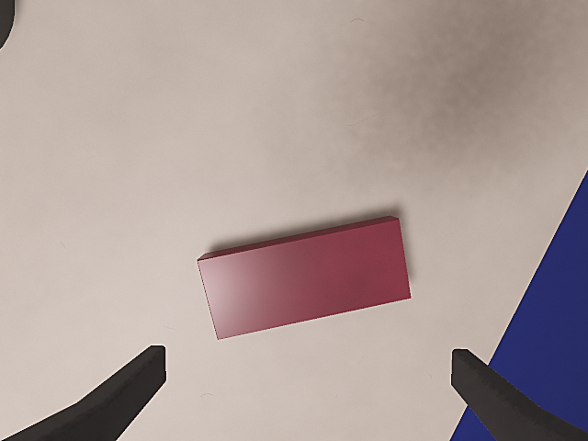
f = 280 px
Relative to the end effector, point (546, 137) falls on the right.
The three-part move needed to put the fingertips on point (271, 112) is 1.1 in to the left, 4.6 in up and 4.9 in forward.
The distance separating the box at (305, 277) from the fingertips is 4.6 in.
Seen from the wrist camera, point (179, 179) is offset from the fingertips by 3.7 in to the left.
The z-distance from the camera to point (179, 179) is 8.1 in.
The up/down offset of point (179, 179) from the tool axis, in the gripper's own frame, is 2.7 in up.
